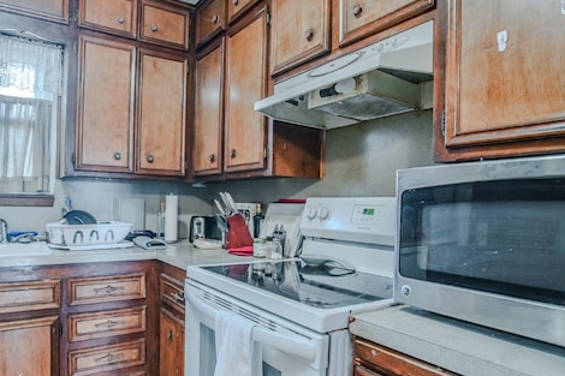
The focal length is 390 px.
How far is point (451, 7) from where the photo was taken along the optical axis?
108 centimetres

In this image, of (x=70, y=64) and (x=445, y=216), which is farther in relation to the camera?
(x=70, y=64)

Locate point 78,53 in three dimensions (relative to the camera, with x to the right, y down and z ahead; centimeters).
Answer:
(-117, -77, 218)

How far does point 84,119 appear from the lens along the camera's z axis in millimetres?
2188

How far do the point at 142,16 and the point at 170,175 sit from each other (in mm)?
985

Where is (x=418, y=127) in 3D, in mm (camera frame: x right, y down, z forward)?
(521, -229, 1561)

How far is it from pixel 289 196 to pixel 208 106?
76cm

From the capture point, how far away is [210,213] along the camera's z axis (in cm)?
288

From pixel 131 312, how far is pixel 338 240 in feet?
3.69

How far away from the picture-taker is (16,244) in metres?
2.02

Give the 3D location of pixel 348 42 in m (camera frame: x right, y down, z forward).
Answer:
(0.23, -0.53, 1.48)

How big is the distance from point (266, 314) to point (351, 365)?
269mm

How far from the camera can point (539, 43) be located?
894mm

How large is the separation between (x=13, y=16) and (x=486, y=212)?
240 cm

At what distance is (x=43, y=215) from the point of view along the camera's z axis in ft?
7.30

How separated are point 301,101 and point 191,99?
1.11 m

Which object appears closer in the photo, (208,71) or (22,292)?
(22,292)

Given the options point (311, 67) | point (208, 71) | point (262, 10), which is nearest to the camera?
point (311, 67)

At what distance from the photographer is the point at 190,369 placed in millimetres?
1477

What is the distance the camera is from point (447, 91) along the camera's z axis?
42.3 inches

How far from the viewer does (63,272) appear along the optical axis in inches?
69.2

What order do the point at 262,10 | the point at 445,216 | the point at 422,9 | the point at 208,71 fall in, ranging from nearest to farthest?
the point at 445,216 → the point at 422,9 → the point at 262,10 → the point at 208,71

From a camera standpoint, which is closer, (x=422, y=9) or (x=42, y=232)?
(x=422, y=9)
